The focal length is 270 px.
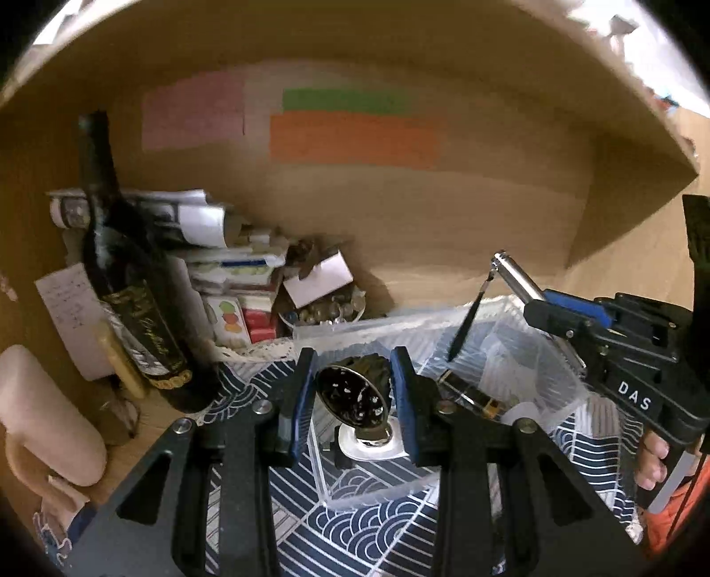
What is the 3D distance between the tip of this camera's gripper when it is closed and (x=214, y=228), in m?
0.158

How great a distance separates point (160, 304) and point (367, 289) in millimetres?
279

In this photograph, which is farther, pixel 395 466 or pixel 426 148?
pixel 426 148

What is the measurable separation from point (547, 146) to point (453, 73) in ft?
0.602

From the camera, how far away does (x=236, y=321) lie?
262 millimetres

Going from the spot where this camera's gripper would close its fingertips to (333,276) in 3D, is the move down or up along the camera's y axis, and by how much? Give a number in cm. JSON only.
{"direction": "up", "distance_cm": 4.6}

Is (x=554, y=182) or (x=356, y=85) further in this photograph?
(x=554, y=182)

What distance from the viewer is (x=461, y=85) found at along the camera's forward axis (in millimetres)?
246

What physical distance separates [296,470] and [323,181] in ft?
0.999

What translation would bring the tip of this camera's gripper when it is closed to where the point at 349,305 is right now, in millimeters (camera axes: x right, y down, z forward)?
(-7, -13, 190)

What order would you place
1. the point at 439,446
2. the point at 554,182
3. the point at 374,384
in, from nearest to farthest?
the point at 439,446
the point at 374,384
the point at 554,182

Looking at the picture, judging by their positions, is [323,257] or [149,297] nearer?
[149,297]

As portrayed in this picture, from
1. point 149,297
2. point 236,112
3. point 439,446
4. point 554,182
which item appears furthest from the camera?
point 554,182

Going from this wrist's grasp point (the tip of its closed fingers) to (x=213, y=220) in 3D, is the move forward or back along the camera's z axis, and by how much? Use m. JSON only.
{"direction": "forward", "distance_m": 0.066}

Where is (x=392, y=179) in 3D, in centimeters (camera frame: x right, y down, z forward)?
(4.6, -13.0, 31.4)

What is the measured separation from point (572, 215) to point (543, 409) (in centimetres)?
34.2

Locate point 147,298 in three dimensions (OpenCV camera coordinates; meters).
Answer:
(-0.154, 0.008, 0.161)

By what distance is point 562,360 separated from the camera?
0.215 m

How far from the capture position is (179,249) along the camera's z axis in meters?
0.233

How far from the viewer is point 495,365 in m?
0.304

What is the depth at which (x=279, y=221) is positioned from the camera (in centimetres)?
32.6

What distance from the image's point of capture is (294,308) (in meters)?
0.306

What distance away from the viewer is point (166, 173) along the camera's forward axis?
0.864 feet

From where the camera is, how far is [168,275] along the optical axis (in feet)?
0.635

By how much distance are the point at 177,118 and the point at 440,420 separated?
37.3cm

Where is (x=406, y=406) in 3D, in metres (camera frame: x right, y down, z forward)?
(0.017, 0.039, 0.082)

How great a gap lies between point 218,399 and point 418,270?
312mm
